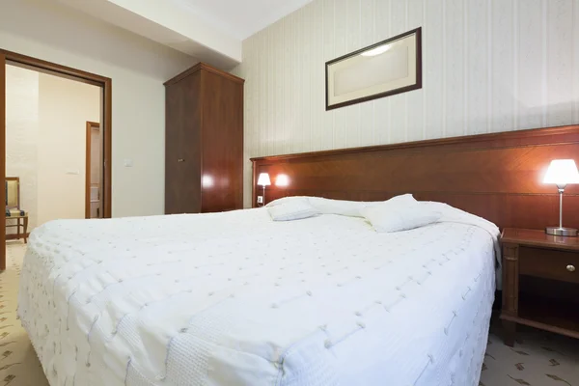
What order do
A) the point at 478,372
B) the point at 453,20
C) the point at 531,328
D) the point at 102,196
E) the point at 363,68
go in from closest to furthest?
the point at 478,372 < the point at 531,328 < the point at 453,20 < the point at 363,68 < the point at 102,196

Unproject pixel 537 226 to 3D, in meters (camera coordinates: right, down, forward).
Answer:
(1.53, 0.21, 1.69)

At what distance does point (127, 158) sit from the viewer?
3365mm

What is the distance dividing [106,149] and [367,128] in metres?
2.92

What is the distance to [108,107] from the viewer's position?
10.4ft

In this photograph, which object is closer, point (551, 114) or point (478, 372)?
point (478, 372)

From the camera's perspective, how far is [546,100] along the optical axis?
5.64ft

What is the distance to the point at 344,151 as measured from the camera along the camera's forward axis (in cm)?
254

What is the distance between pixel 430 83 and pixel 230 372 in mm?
2426

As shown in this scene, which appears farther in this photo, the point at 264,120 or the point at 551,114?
the point at 264,120

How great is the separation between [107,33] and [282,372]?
13.5 ft

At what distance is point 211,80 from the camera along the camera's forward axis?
3242mm

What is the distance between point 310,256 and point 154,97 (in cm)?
354

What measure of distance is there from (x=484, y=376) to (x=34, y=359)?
2154mm

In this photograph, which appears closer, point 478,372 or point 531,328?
point 478,372

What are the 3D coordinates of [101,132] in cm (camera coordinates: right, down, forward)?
(-217, -70, 317)

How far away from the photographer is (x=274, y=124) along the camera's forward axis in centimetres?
332

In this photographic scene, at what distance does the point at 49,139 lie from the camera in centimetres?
466

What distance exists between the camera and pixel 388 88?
238cm

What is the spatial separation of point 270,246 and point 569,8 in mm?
2296

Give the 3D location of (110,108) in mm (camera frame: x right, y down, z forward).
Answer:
(-2091, -986, 3197)

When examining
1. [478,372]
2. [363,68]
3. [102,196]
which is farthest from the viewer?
[102,196]

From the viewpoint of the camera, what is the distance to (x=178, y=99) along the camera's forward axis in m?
3.46
